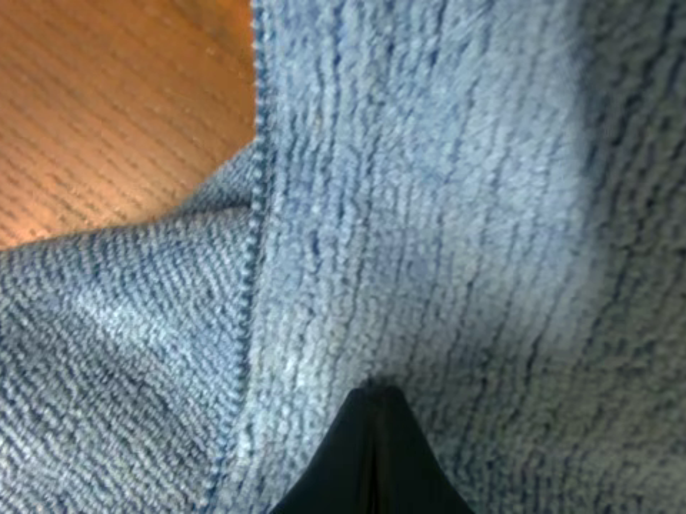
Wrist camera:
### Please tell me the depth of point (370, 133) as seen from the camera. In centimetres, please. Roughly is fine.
9 centimetres

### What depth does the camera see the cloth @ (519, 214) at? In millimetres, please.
88 millimetres

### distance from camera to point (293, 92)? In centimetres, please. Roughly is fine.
9 centimetres

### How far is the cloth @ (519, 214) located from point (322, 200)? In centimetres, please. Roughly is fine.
4 centimetres

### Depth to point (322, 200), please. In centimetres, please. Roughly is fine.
9 centimetres

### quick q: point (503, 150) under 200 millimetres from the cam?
Yes

